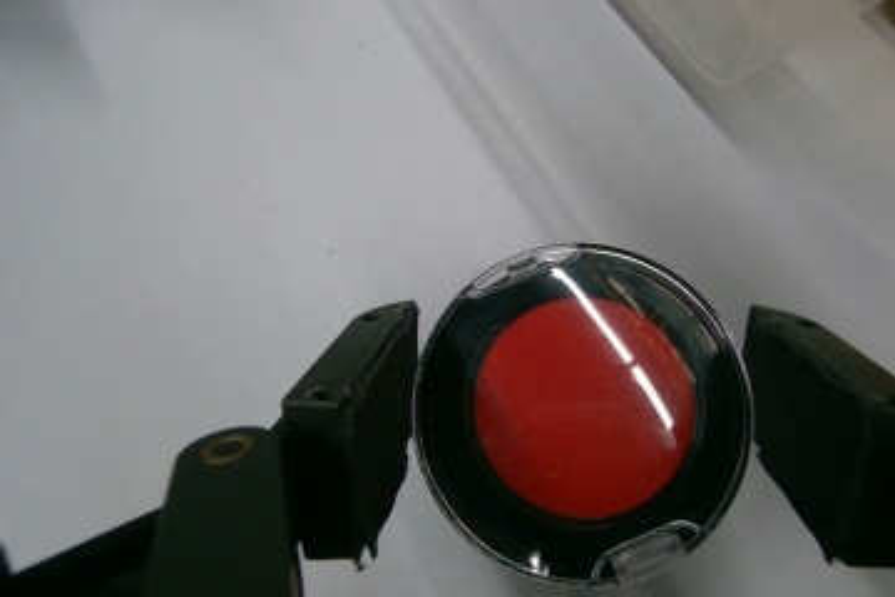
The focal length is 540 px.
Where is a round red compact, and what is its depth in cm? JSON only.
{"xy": [582, 396], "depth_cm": 8.3}
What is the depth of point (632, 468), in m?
0.080
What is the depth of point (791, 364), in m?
0.080
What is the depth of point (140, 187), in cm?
16.2
